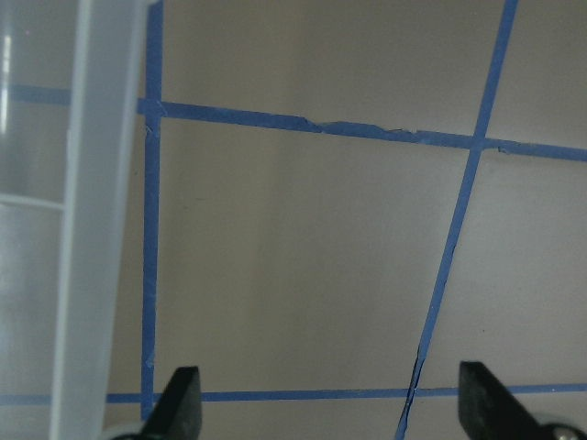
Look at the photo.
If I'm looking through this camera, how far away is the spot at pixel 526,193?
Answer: 350 mm
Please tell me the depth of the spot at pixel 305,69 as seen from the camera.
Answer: 288 mm
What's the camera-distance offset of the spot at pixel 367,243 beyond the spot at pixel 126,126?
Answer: 61 mm
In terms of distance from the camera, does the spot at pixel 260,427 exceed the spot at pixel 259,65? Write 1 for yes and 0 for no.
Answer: 1
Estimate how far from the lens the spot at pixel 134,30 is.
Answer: 263 mm
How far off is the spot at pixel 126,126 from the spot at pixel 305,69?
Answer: 126 mm
